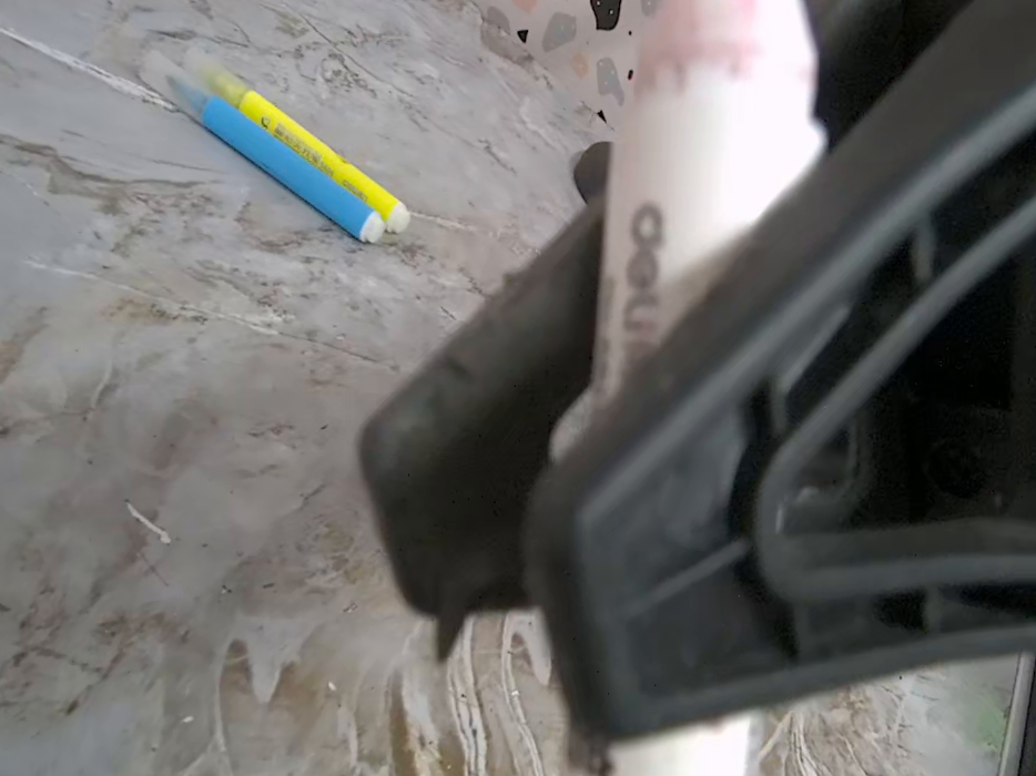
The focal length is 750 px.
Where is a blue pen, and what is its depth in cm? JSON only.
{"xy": [295, 173], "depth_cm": 36.8}
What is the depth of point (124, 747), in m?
0.200
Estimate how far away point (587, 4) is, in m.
0.656
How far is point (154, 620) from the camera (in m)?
0.223
